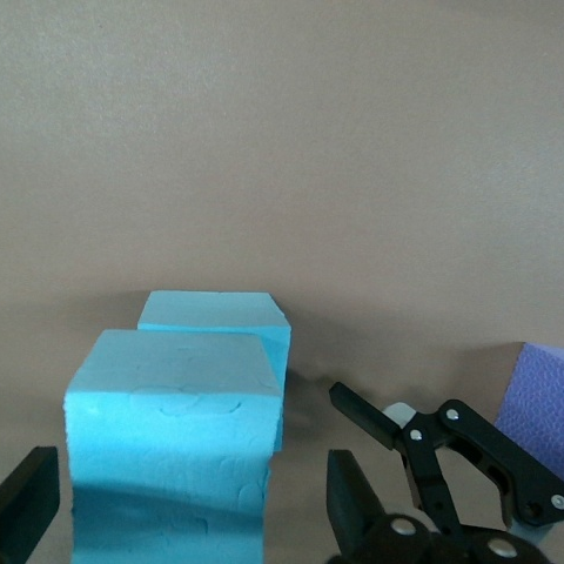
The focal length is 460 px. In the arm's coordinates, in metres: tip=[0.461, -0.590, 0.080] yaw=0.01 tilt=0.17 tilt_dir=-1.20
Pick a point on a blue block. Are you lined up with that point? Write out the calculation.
Blue block: pixel (170, 310)
Spot straight below the gripper: (194, 459)
Error right in the image: about -0.009 m
Error up in the image: about 0.040 m
Image right, in the arm's axes = (cos(yaw), sin(yaw)) = (cos(0.01), sin(0.01)) = (1.000, 0.010)
Image up, in the arm's axes = (-sin(yaw), cos(yaw)) = (-0.010, 1.000)
Move = error right * image right + error up * image up = -0.009 * (1.000, 0.010) + 0.040 * (-0.010, 1.000) = (-0.009, 0.040) m
Target = tip + move = (0.461, -0.590) + (-0.009, 0.040) = (0.452, -0.550) m
Distance to move = sqrt((-0.009)^2 + 0.040^2) = 0.041 m
Lined up (within 0.02 m)? 0.041 >= 0.02, so no
